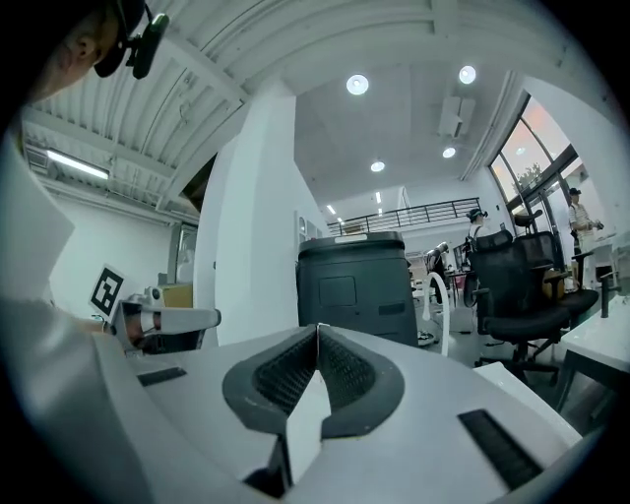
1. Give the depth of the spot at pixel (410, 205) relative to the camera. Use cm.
Maybe 507.4cm.
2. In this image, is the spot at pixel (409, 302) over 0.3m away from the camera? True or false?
true
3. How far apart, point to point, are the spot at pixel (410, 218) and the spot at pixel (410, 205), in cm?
54.5cm or so.
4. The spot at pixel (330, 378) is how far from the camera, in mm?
Somewhere near 87mm.
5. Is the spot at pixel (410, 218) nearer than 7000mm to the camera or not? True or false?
true
